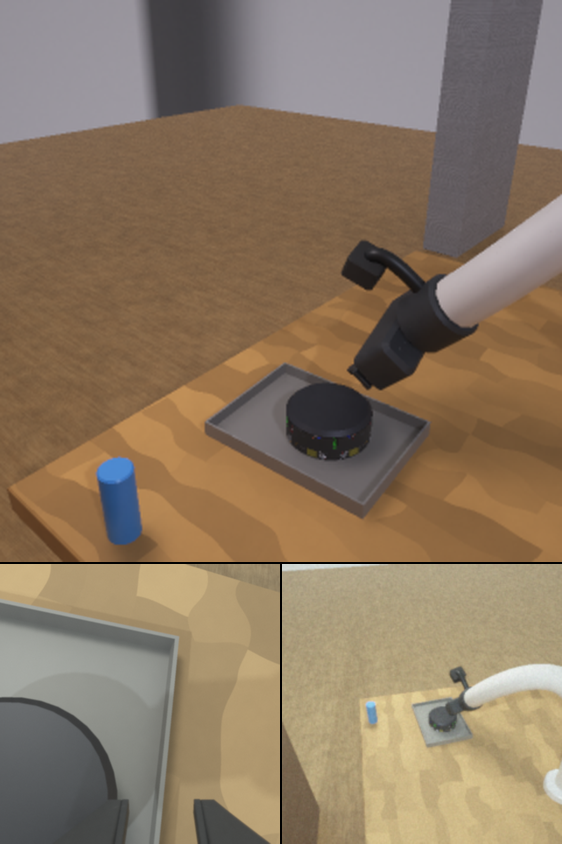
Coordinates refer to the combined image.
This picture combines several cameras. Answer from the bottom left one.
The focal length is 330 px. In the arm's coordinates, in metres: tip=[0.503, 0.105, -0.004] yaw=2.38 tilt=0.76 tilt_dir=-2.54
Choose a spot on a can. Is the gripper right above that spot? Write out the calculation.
Can: pixel (37, 772)
Spot straight below the gripper: (138, 815)
Error right in the picture ≈ -0.043 m
Error up in the picture ≈ 0.013 m
Picture right, in the arm's axes = (cos(yaw), sin(yaw)) = (cos(2.38), sin(2.38)) = (-0.724, 0.690)
Picture up, in the arm's axes = (-sin(yaw), cos(yaw)) = (-0.690, -0.724)
Move = error right × picture right + error up × picture up = -0.043 × (-0.724, 0.690) + 0.013 × (-0.690, -0.724) = (0.022, -0.039) m
Goal = tip + move = (0.503, 0.105) + (0.022, -0.039) = (0.525, 0.066) m
Distance to move = √(0.022² + (-0.039)²) = 0.045 m
Lined up (within 0.02 m)? 0.045 ≥ 0.02, so no
